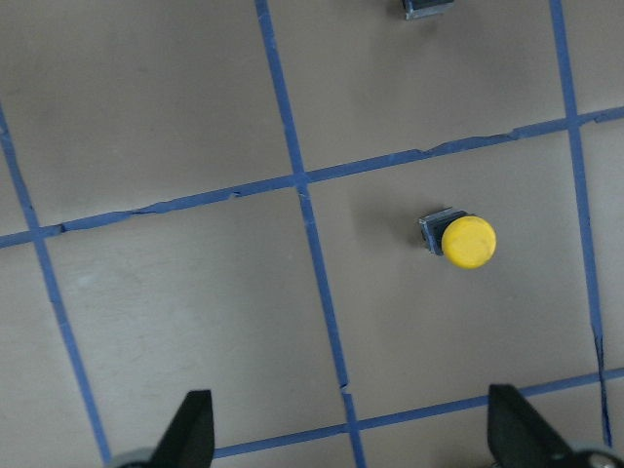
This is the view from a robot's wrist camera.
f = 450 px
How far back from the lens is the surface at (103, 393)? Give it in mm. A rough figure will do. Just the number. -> 426
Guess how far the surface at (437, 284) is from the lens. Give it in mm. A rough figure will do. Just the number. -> 411
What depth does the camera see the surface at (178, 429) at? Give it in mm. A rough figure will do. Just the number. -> 120
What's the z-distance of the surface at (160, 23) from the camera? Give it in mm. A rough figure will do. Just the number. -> 372
